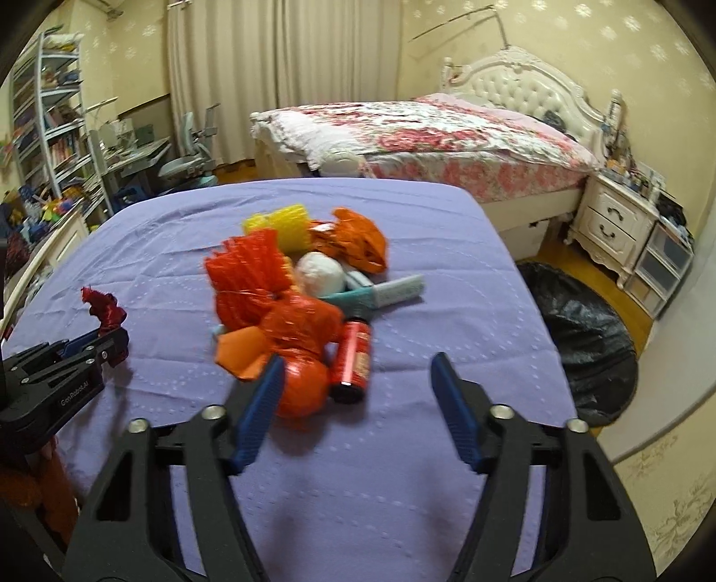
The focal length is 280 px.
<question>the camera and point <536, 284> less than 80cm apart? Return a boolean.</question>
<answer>true</answer>
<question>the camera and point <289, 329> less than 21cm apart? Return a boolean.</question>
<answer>true</answer>
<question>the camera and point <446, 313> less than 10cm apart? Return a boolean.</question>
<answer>false</answer>
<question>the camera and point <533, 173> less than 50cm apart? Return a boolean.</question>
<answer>false</answer>
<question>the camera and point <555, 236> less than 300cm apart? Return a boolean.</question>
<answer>true</answer>
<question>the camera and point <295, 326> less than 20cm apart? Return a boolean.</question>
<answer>true</answer>
